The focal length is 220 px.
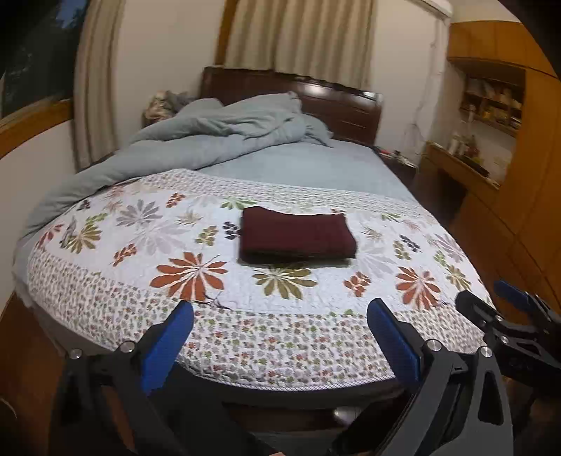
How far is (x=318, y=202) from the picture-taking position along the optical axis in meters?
0.830

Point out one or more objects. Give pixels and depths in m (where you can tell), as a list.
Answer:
- dark maroon pants [296, 237]: 0.567 m
- rumpled grey-blue duvet [210, 140]: 1.029 m
- flowered quilt [196, 309]

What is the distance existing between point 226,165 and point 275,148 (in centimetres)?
43.5

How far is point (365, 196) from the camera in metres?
0.926

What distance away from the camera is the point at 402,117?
5.933ft

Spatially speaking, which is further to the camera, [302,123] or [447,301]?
[302,123]

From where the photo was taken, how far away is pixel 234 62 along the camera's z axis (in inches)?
58.40

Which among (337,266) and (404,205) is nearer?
(337,266)

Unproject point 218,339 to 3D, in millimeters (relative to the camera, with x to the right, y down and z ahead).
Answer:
(-112, 184, 354)

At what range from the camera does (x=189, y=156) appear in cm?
90.2

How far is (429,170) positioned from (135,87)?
3.130m

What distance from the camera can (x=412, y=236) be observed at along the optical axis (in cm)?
70.5

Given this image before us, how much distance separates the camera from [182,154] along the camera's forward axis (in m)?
0.881

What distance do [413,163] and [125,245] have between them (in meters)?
2.741

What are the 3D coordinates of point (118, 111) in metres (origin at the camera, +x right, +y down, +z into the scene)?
(-1.351, -1.060, 1.180)

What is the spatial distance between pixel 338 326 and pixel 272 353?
0.149 meters

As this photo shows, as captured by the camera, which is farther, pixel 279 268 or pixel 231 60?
pixel 231 60

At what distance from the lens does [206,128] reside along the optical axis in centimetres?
106.7
